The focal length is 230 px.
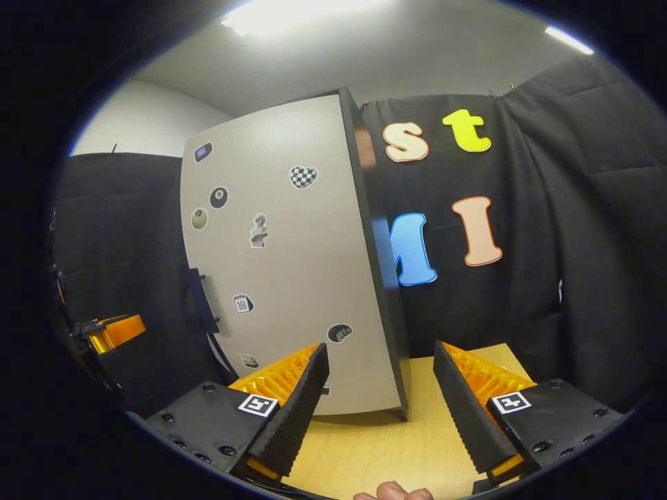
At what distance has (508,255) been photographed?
0.703 m

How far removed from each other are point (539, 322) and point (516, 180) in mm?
732

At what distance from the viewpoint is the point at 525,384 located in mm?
57

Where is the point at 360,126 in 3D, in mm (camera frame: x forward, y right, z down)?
(404, 43, -301)

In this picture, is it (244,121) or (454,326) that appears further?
(454,326)

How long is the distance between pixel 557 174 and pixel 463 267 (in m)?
0.611

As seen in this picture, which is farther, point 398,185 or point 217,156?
point 398,185

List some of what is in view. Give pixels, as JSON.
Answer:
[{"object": "bench", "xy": [363, 444]}]

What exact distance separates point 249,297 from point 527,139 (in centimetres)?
121.7

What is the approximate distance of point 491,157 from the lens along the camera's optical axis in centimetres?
70.7

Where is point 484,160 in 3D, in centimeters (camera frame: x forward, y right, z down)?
(72.0, 62.6, -45.4)

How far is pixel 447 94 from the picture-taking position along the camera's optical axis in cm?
74.4

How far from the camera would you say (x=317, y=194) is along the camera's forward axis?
0.370 m

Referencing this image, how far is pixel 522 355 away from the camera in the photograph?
0.650 m

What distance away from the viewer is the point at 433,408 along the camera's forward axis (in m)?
0.435

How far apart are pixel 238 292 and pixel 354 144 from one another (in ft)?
1.283

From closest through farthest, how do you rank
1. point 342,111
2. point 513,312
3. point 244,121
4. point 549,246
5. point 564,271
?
point 342,111 → point 244,121 → point 564,271 → point 549,246 → point 513,312

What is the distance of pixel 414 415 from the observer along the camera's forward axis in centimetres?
42.9
